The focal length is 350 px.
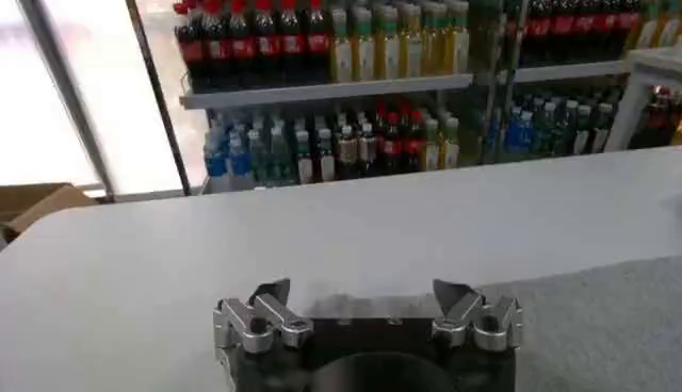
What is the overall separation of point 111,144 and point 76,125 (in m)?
0.164

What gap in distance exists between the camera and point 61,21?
4.963 ft

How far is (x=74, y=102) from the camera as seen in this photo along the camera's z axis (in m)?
1.642

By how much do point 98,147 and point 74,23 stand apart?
1.819ft

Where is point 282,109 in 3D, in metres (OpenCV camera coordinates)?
(-0.202, -0.312, 1.202)

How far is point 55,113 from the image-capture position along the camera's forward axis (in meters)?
1.655

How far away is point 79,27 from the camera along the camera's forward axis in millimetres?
1529

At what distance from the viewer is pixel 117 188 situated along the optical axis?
6.060ft

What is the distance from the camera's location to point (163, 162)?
5.942 feet

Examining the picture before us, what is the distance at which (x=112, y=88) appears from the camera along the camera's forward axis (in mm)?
1650

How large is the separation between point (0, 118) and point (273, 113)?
1.429 meters

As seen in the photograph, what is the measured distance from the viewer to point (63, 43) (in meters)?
1.545

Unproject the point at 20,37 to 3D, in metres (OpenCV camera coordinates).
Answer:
(-1.387, -0.702, 1.515)

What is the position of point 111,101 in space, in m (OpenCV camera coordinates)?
(-1.105, -0.473, 1.671)

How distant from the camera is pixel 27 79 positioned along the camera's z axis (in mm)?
1582
